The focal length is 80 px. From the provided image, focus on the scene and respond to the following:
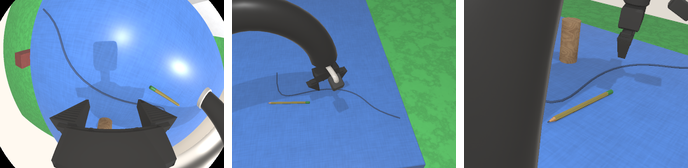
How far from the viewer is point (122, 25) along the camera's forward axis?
0.102 metres

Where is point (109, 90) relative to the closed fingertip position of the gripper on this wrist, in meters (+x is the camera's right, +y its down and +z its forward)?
(-0.007, -0.015, 0.053)

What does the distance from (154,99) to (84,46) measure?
0.180 metres

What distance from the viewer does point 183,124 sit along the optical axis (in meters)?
0.236

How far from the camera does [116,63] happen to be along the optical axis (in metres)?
0.131

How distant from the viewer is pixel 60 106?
0.612ft

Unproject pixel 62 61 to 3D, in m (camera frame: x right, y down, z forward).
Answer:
(-0.097, -0.043, 0.131)

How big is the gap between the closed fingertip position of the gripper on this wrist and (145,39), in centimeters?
11.3

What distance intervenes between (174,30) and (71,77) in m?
0.223

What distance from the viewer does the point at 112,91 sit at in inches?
6.14

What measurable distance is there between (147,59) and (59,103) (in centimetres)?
23.3

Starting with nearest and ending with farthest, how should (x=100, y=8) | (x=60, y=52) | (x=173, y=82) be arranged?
(x=100, y=8) → (x=60, y=52) → (x=173, y=82)

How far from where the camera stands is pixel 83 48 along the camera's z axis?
0.120 m

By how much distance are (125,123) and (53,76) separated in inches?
8.59

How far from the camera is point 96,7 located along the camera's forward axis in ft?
0.282

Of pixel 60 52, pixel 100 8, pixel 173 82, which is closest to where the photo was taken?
pixel 100 8

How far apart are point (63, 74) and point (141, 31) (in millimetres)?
167

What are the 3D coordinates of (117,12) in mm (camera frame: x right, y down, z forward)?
(9, -115, 90)

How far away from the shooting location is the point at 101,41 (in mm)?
115

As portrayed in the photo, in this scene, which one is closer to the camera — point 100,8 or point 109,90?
point 100,8

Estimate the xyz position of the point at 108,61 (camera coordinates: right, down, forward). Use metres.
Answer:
(-0.006, -0.037, 0.130)

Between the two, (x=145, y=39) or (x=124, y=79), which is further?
(x=124, y=79)

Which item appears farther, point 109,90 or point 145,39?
point 109,90

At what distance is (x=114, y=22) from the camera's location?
10.0 centimetres

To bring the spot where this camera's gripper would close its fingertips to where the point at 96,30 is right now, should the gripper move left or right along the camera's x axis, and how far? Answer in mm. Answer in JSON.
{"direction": "left", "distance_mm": 26}

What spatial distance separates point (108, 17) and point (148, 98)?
0.173 meters
